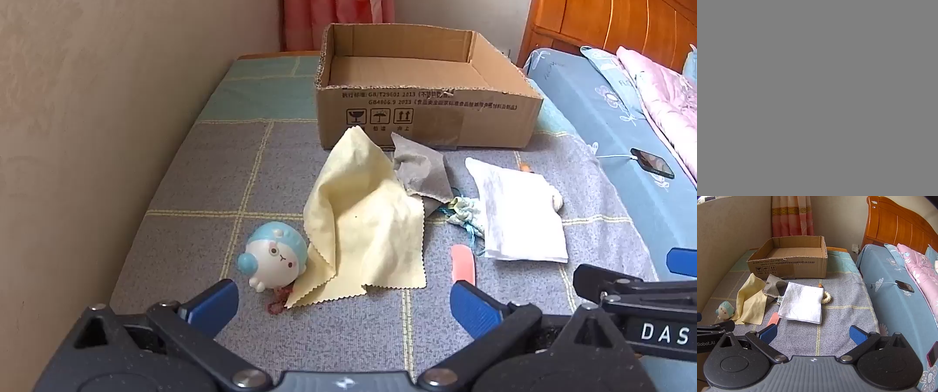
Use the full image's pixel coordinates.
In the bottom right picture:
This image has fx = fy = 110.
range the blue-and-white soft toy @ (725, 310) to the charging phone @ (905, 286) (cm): 89
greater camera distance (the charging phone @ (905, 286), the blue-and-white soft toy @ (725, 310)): charging phone
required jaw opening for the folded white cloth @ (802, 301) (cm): 9
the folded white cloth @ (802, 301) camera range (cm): 27
